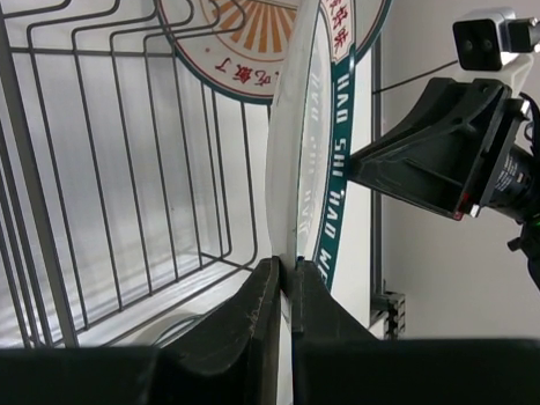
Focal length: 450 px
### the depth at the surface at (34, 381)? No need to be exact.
approximately 3 cm

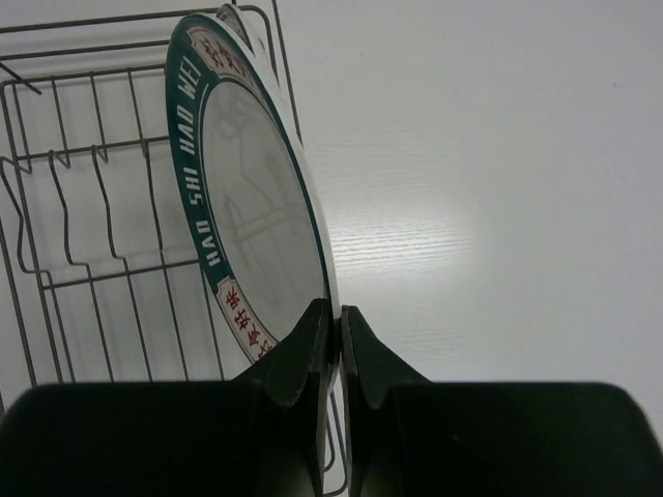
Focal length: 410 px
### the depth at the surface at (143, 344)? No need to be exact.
approximately 37 cm

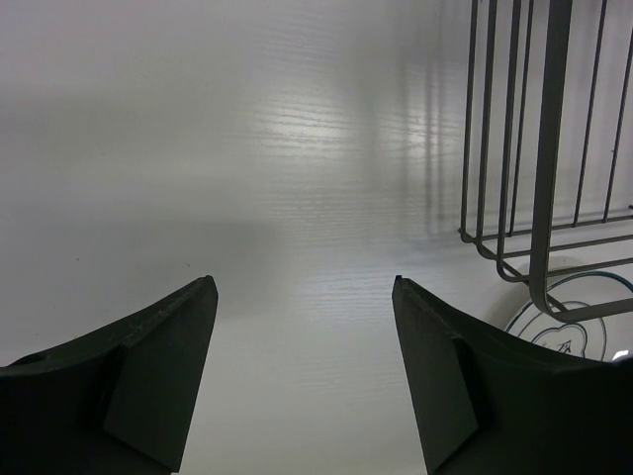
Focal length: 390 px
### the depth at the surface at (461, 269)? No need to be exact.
approximately 31 cm

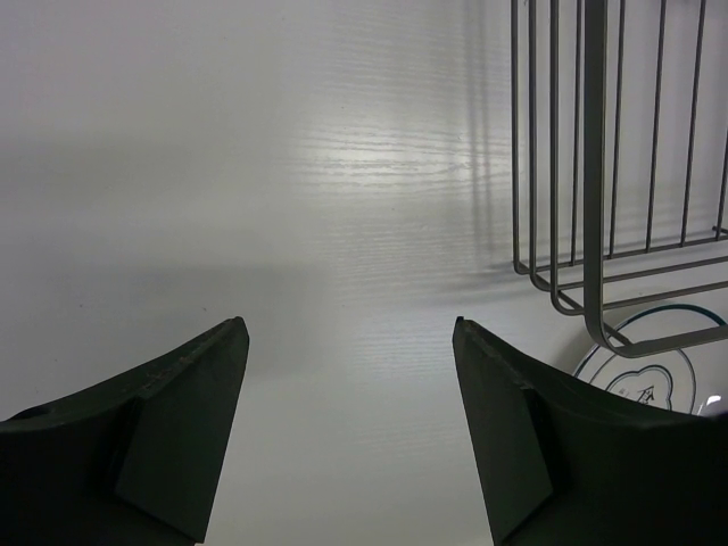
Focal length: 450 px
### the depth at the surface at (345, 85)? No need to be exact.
approximately 25 cm

